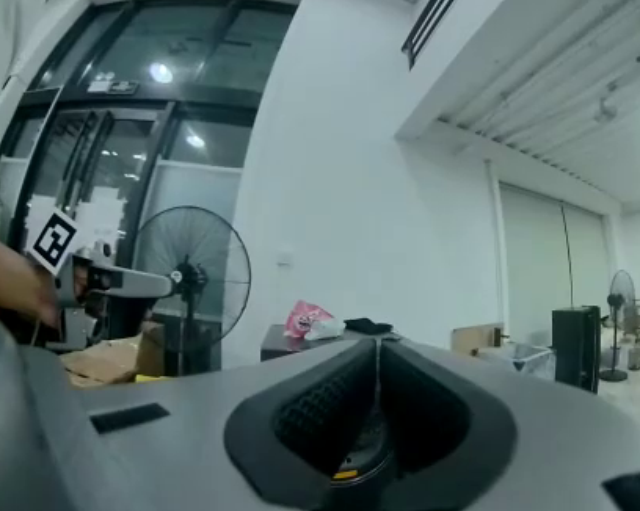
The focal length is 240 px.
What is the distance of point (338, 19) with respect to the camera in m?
1.921

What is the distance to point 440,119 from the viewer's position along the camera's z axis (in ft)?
6.085

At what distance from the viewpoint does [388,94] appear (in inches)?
75.28

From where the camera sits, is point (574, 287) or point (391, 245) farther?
point (574, 287)

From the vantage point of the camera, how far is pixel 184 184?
196.6 cm

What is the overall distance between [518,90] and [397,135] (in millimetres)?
1138

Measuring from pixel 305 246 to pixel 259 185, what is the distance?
21.77 inches

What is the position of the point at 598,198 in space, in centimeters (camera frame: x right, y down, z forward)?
(490.3, -86.2, 233.7)

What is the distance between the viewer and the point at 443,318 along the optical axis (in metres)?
1.805

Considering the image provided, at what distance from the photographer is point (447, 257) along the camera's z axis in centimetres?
185.4

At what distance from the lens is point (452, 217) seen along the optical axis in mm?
1892

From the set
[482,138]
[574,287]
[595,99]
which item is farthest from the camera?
[574,287]

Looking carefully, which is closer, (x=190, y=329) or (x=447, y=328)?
(x=190, y=329)

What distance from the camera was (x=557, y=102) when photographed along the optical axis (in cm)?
113.2

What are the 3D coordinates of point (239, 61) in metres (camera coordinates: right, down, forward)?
(-0.993, -1.993, 2.109)

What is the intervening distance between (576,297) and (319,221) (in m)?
3.989

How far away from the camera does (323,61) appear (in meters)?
1.856

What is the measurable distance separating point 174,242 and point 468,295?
2386 mm

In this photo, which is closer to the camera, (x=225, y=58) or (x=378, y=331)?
(x=378, y=331)

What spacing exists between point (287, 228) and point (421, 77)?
150.7 cm

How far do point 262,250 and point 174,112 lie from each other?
1.611 metres

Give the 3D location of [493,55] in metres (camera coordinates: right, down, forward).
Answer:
(0.948, -1.172, 0.843)

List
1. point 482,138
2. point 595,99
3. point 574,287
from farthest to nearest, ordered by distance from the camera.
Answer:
point 574,287, point 482,138, point 595,99
